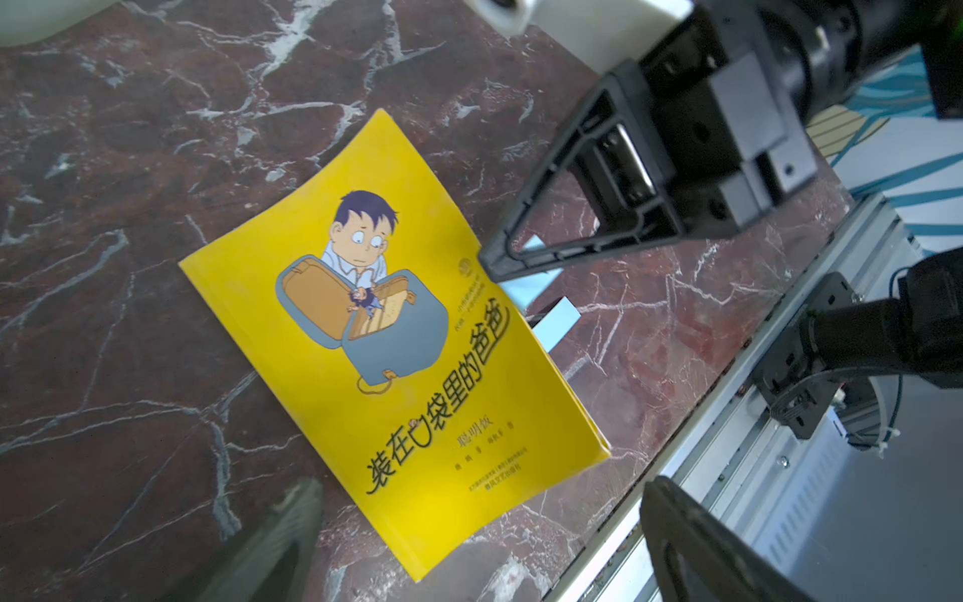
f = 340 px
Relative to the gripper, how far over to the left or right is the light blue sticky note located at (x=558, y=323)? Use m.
Roughly 0.061 m to the right for the light blue sticky note located at (x=558, y=323).
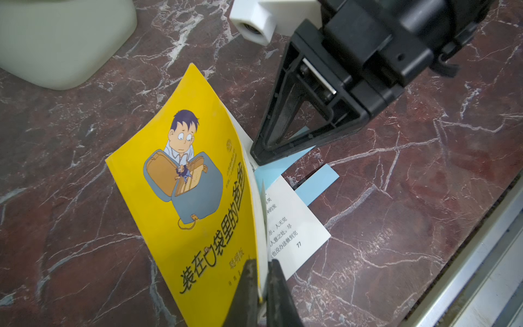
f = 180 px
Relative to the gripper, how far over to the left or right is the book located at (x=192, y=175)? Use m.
Roughly 0.071 m to the left for the book located at (x=192, y=175).
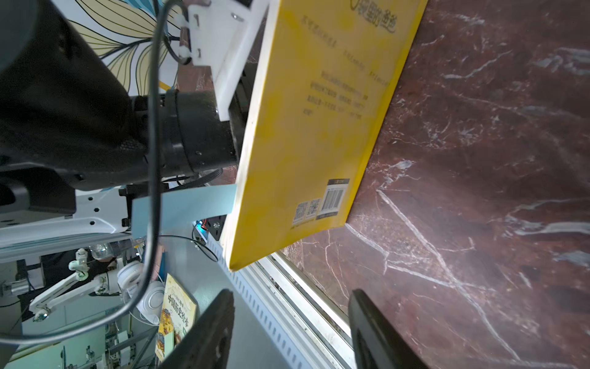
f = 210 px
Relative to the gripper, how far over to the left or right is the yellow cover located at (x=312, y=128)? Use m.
Roughly 0.014 m to the right for the yellow cover located at (x=312, y=128).
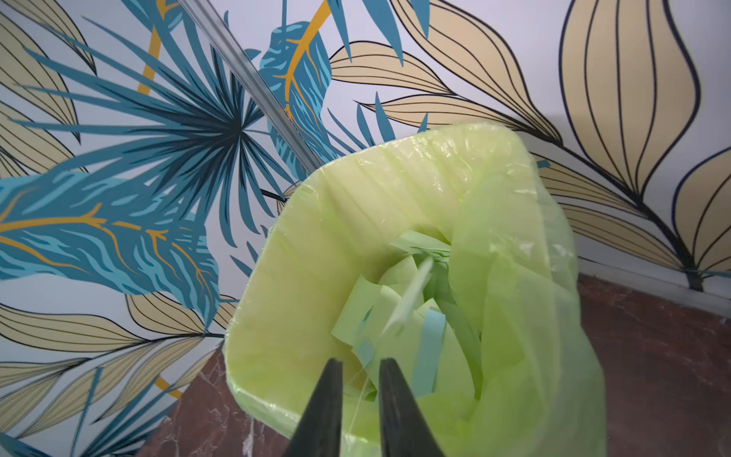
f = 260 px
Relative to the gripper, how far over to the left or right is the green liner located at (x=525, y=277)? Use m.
Roughly 0.074 m to the right for the green liner located at (x=525, y=277).
